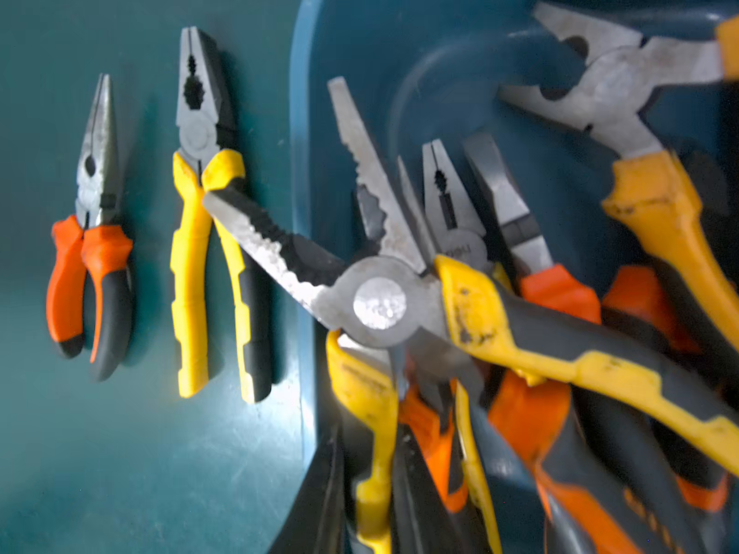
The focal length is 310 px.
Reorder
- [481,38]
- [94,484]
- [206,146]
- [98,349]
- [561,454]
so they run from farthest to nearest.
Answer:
1. [94,484]
2. [98,349]
3. [206,146]
4. [481,38]
5. [561,454]

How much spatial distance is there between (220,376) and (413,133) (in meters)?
0.165

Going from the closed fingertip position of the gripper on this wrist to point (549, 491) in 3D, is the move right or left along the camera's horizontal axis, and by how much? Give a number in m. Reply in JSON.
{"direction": "right", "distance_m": 0.045}

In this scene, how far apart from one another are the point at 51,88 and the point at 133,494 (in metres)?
0.255

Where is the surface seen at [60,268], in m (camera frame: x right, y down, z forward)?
(-0.184, -0.005, 0.178)

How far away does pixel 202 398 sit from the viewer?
0.190m

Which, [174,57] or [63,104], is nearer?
[174,57]

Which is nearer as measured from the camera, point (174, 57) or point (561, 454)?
point (561, 454)

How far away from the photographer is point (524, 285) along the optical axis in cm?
10.1

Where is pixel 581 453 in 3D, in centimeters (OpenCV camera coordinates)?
(5.4, 4.2, 8.2)

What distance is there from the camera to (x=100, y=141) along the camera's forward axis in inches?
6.22

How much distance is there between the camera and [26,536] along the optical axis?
0.248m

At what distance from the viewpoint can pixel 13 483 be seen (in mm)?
243

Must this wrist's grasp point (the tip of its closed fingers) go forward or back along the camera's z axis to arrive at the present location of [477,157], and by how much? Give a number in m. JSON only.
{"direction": "forward", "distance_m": 0.018}

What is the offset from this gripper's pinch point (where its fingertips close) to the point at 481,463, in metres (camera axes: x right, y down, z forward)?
(0.049, 0.030, 0.050)

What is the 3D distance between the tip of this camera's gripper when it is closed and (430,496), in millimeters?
39

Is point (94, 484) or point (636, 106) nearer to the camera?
point (636, 106)

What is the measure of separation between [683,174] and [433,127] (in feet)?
0.268

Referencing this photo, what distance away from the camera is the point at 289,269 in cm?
7.0

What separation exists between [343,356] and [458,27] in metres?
0.125

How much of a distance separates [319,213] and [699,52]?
11.2 cm

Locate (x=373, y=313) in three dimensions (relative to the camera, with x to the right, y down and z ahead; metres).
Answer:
(0.001, 0.007, 0.067)

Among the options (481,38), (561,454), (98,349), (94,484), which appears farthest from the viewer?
(94,484)

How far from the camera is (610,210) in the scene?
104 millimetres

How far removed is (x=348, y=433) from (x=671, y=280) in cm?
10.3

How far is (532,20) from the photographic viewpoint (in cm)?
11.8

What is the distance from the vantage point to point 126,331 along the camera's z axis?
7.31 inches
